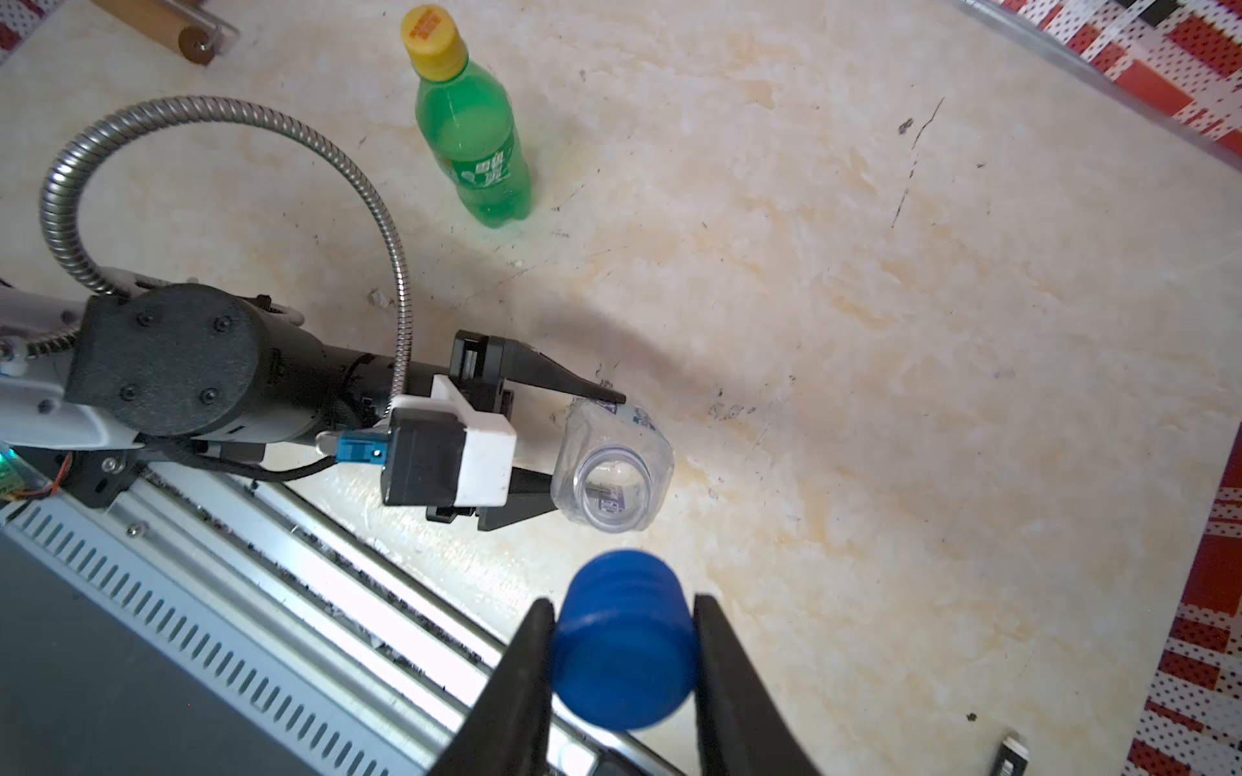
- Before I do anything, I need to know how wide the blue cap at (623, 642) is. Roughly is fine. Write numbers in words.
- three centimetres
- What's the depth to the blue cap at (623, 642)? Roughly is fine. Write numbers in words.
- eight centimetres
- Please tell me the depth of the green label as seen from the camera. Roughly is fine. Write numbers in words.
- thirty-one centimetres
